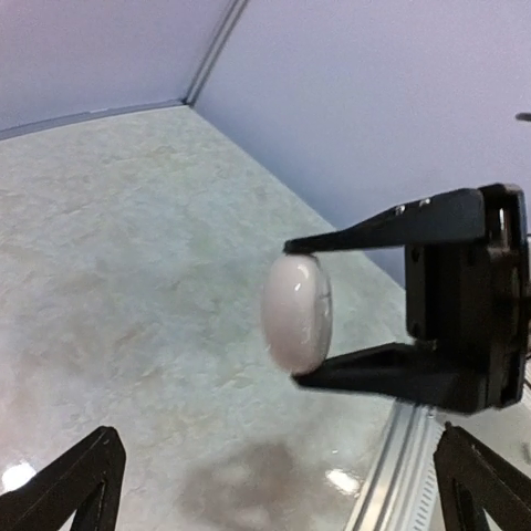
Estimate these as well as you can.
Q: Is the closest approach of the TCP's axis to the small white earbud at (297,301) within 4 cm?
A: Yes.
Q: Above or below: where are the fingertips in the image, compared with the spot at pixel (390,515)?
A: Above.
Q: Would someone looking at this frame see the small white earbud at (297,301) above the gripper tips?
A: Yes.
